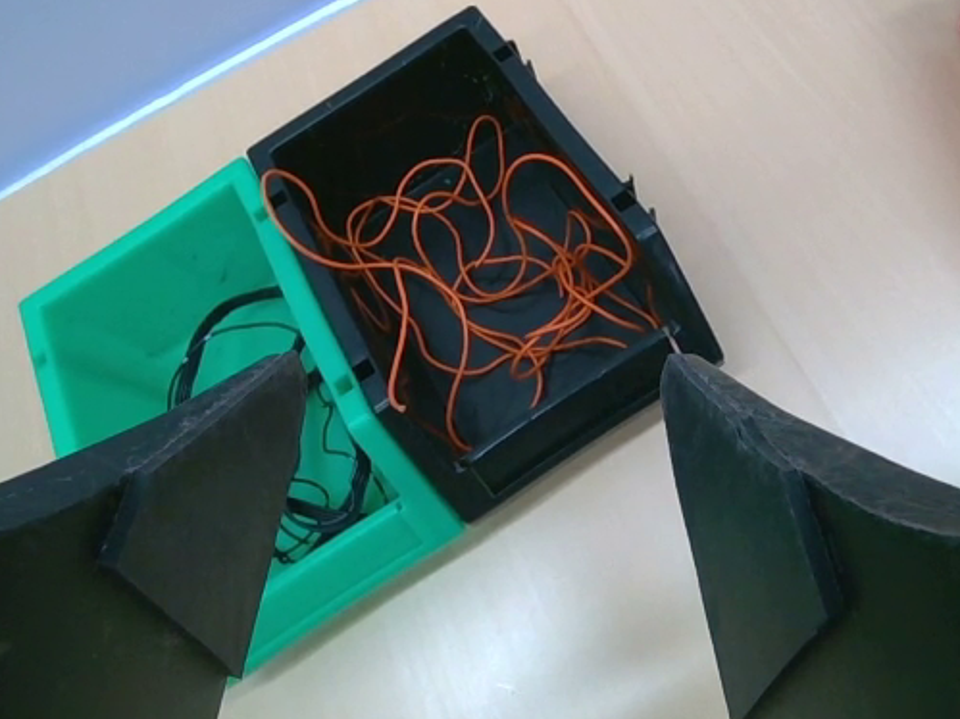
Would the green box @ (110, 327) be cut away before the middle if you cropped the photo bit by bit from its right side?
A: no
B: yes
A
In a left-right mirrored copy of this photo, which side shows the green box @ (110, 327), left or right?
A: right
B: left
A
